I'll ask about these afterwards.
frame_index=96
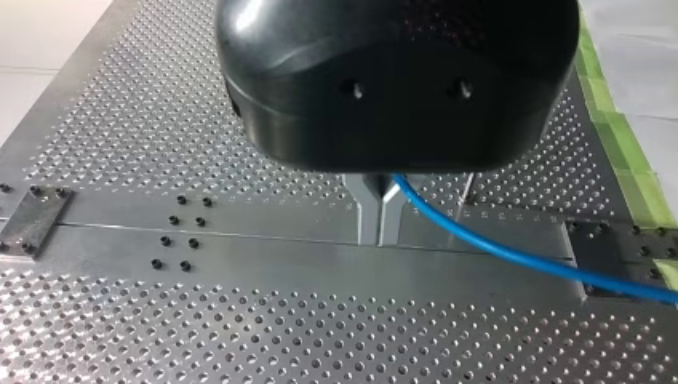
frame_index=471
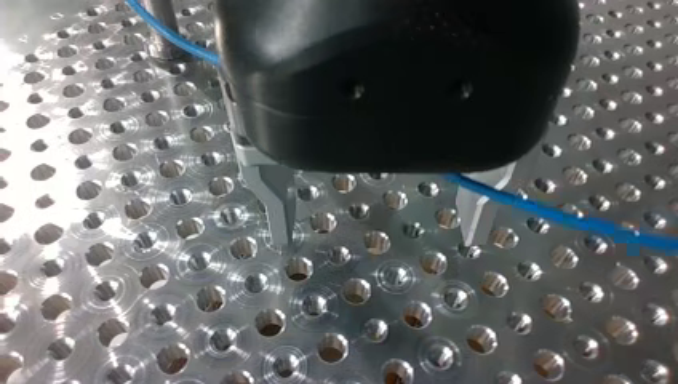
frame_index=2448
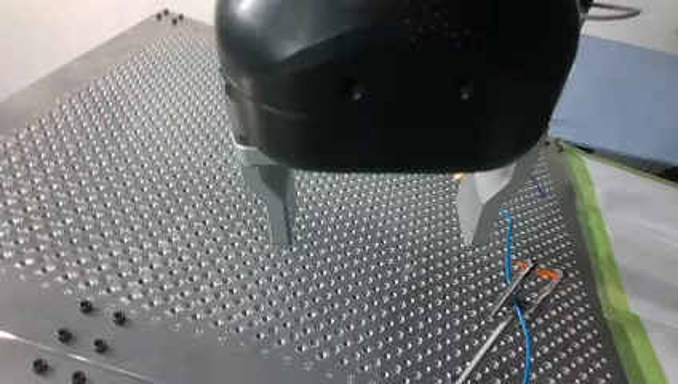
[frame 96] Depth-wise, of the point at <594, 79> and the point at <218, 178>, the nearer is the point at <218, 178>.
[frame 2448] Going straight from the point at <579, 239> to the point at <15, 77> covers 192.5 centimetres.
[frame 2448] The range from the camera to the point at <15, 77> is 175.6 centimetres.
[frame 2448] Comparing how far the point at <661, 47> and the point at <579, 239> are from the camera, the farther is the point at <661, 47>.
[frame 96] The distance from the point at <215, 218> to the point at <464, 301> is 29.0 centimetres.
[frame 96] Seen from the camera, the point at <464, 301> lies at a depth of 49.7 centimetres.
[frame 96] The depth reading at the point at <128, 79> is 72.6 centimetres.
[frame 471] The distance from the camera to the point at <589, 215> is 17.8 centimetres.
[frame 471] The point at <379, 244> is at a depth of 16.7 centimetres.
